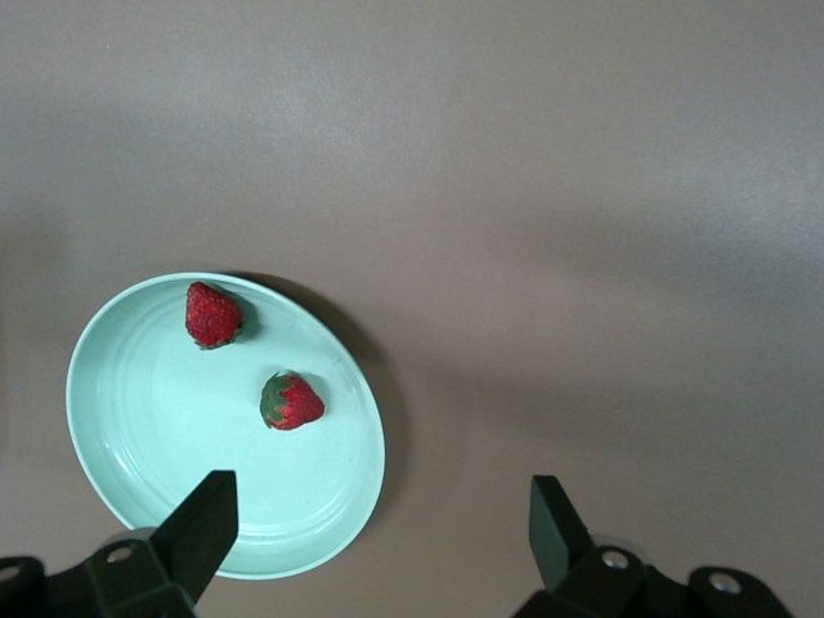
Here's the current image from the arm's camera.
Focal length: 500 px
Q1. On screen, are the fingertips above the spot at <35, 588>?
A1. yes

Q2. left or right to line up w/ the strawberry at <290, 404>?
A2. left

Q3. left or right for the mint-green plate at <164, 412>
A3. left

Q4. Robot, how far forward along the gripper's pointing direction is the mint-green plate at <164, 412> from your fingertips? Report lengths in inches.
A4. around 6.1in

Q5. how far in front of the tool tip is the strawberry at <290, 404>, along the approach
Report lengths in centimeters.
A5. around 11.1cm

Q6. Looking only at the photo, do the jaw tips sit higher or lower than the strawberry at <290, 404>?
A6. lower

